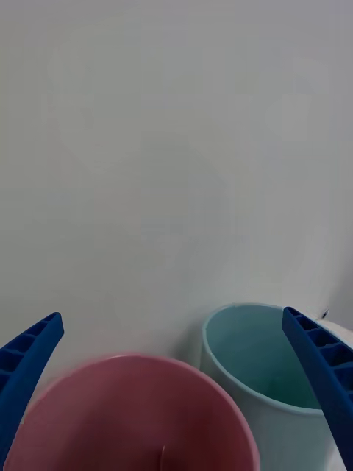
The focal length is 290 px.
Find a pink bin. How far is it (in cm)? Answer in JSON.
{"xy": [133, 412], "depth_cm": 27.6}
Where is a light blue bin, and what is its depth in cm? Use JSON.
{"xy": [257, 353], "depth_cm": 40.4}
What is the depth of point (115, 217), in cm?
23.5
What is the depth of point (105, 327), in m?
0.27
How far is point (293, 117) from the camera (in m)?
0.35
